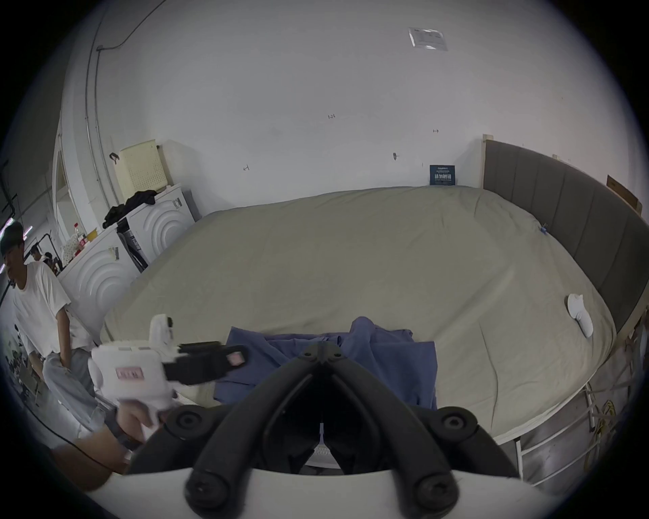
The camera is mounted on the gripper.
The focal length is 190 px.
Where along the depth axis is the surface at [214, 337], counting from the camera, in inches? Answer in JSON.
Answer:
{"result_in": 15.1}
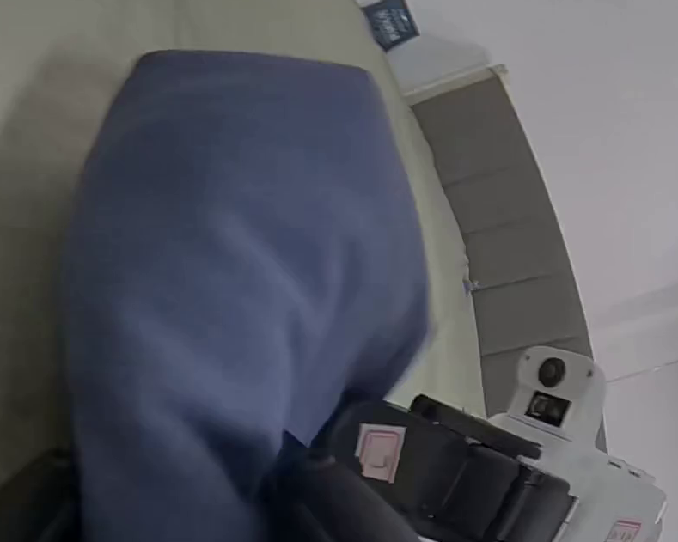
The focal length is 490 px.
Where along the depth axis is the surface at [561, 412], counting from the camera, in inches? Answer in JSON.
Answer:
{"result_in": 8.3}
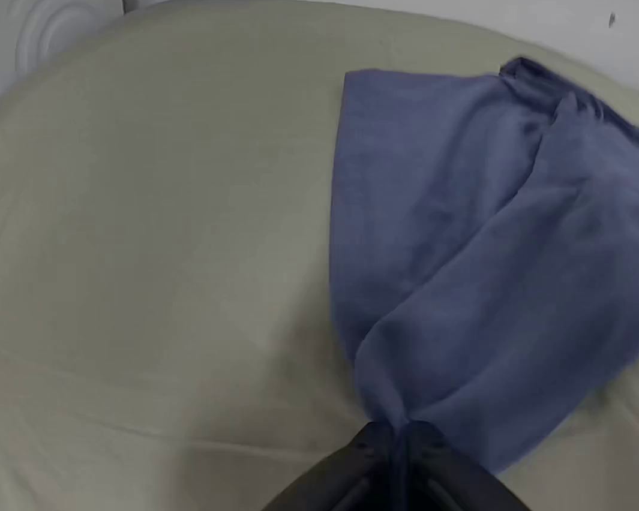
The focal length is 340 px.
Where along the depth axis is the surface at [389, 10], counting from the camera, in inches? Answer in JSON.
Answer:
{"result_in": 29.7}
